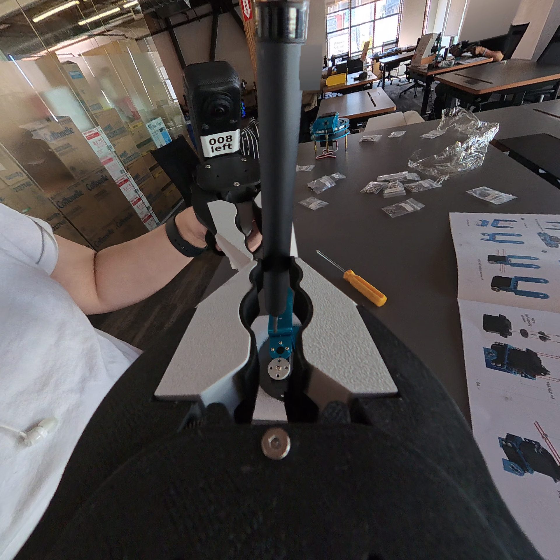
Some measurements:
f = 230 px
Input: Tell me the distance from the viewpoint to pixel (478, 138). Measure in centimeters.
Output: 56.5 centimeters.
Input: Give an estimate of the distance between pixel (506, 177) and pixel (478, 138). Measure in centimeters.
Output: 18.4 centimeters.
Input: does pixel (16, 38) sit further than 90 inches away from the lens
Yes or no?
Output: Yes.
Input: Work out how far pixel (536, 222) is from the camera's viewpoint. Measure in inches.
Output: 13.9 inches.
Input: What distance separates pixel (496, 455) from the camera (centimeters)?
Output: 18.2 centimeters.
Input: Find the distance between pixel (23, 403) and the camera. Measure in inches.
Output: 7.6 inches.
